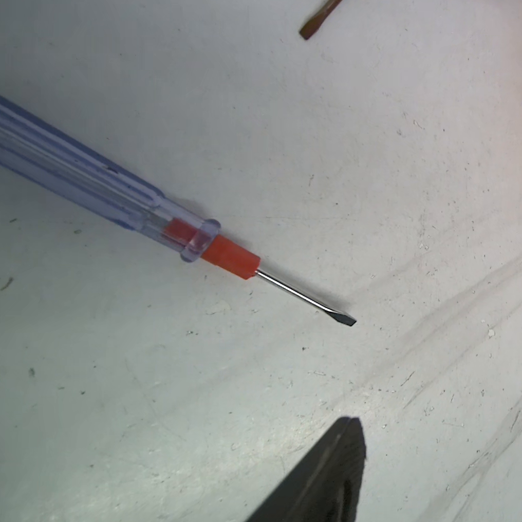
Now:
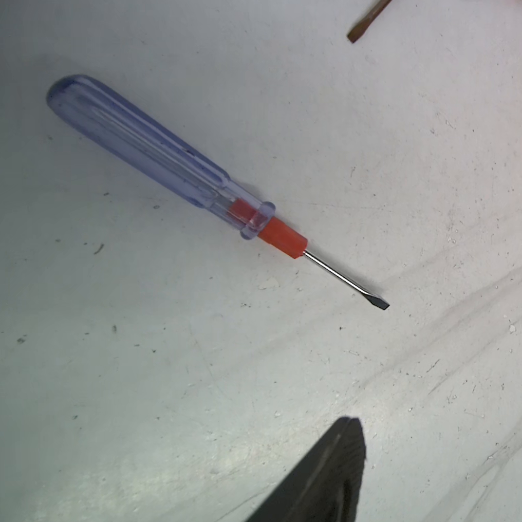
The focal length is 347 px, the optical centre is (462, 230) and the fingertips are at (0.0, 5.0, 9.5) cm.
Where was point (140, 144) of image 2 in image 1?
[49, 163]
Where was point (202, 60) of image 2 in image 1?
[127, 63]
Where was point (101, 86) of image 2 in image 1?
out of view
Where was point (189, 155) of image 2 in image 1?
[111, 173]
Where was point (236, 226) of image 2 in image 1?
[174, 248]
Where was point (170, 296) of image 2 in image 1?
[100, 330]
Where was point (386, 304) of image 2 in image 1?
[352, 320]
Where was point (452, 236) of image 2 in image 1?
[424, 242]
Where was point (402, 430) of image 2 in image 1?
[375, 448]
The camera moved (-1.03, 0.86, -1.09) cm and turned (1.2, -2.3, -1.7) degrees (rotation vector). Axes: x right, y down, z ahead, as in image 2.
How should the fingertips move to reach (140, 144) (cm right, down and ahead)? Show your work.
Same point in image 1: (49, 163)
Lens distortion: small
Corrected for the turn = (49, 163) rotated by (-1.2, 2.3, 1.7) degrees = (85, 162)
Disparity in x = 85 - 140 = -55 px
Pixels from centre = 85 - 462 = -377 px
Depth = (focal length * move right - pixels from centre * move ahead) / disparity = (347 * (-1.03) - (-377) * (-1.09)) / (-55) = (-357.41 - 410.93) / (-55) = -768.34 / (-55) = 14.0 cm
Right of the camera: about -13.1 cm
Down from the camera: about -3.3 cm
From the fingertips = (right, down, depth) - fingertips = (-13.1, -3.3, 14.0) - (0.0, 5.0, 9.5) = (-13.1, -8.3, 4.5) cm
Would the fingertips close on that exact spot? no
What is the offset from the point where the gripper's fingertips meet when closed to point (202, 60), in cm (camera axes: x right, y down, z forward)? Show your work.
Same point in image 1: (127, 63)
Lens distortion: small
Corrected for the turn = (127, 63) rotated by (-1.2, 2.3, 1.7) degrees = (161, 69)
Disparity in x = 161 - 202 = -41 px
Pixels from centre = 161 - 462 = -301 px
Depth = (focal length * move right - pixels from centre * move ahead) / disparity = (347 * (-1.03) - (-301) * (-1.09)) / (-41) = (-357.41 - 328.09) / (-41) = -685.5 / (-41) = 16.7 cm
Right of the camera: about -12.6 cm
Down from the camera: about -7.7 cm
From the fingertips = (right, down, depth) - fingertips = (-12.6, -7.7, 16.7) - (0.0, 5.0, 9.5) = (-12.6, -12.7, 7.2) cm
Would the fingertips close on that exact spot? no
